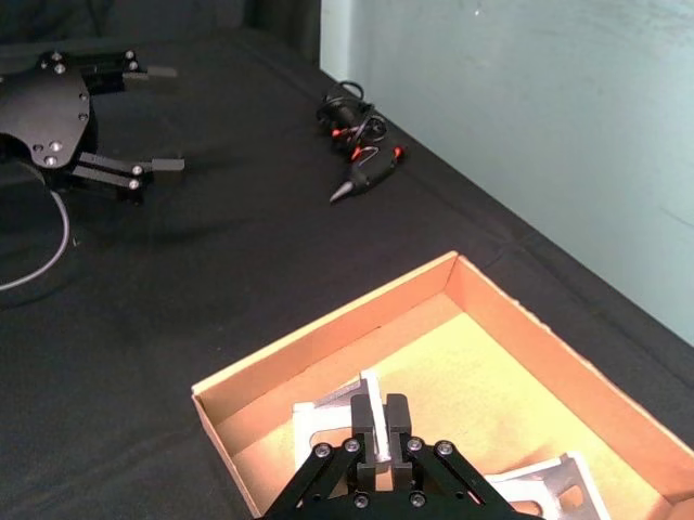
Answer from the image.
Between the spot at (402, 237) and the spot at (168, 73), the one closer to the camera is the spot at (168, 73).
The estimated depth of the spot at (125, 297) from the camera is 29.8 centimeters.
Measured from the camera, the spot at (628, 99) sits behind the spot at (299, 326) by 24.5 centimeters.
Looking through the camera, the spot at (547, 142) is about 65.7 centimeters away.
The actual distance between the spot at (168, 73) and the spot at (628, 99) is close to 55.4 centimeters.
